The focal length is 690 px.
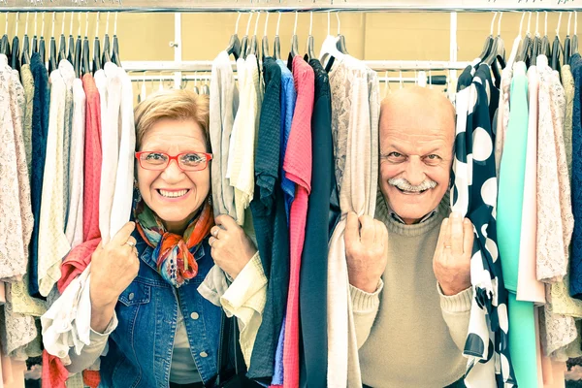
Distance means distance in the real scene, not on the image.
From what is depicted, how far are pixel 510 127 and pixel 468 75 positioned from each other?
0.69ft

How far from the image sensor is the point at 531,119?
1892mm

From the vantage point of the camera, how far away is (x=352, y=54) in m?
4.10

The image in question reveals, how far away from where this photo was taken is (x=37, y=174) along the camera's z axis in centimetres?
195

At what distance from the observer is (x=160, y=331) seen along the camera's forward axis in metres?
2.10

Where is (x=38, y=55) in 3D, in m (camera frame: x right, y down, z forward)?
(-0.73, -0.40, 1.99)

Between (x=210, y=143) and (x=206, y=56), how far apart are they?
6.65 feet

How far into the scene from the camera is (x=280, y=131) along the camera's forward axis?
190 cm

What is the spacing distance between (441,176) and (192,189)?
0.74 meters

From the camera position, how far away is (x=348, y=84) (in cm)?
198

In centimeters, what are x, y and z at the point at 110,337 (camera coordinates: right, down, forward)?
(-58, 46, 219)

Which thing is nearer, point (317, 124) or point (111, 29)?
point (317, 124)

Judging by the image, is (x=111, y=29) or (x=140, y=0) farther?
(x=111, y=29)

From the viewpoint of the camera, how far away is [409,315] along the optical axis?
7.21ft

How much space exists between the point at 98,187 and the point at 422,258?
103 centimetres

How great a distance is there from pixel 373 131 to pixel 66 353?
1.09m

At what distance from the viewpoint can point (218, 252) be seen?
6.59 ft

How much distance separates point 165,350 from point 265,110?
2.66ft

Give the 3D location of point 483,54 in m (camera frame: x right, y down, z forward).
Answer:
(0.59, -0.42, 2.09)

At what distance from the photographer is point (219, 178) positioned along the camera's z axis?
2.02m

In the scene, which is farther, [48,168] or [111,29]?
[111,29]
